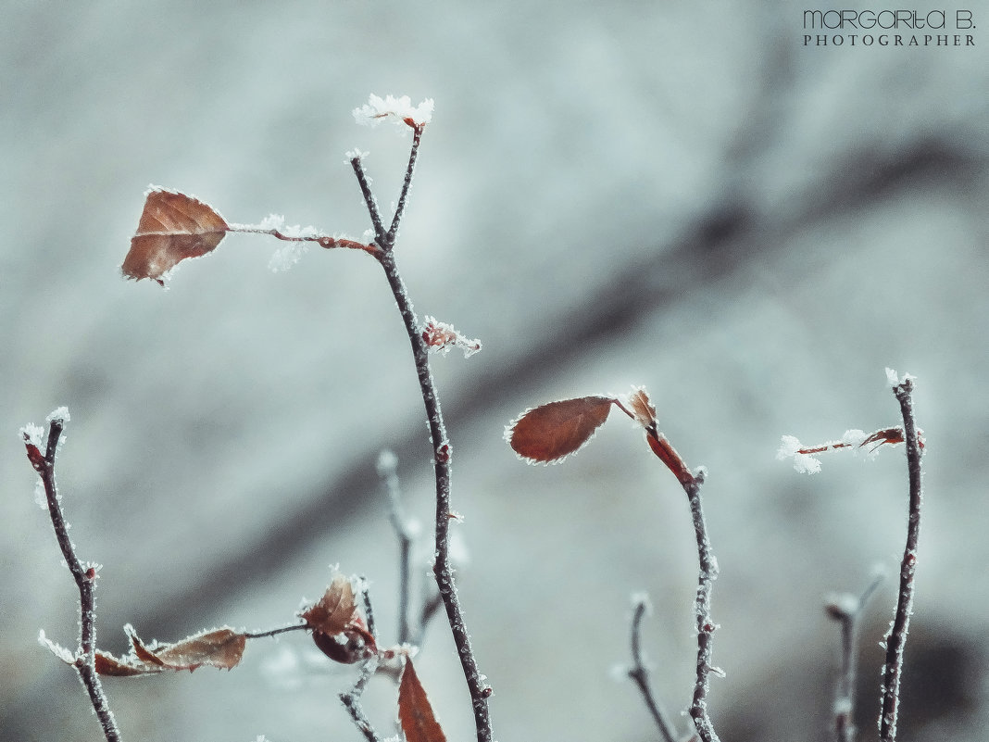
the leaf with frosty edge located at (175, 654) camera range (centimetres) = 13.7
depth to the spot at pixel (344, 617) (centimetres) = 14.0
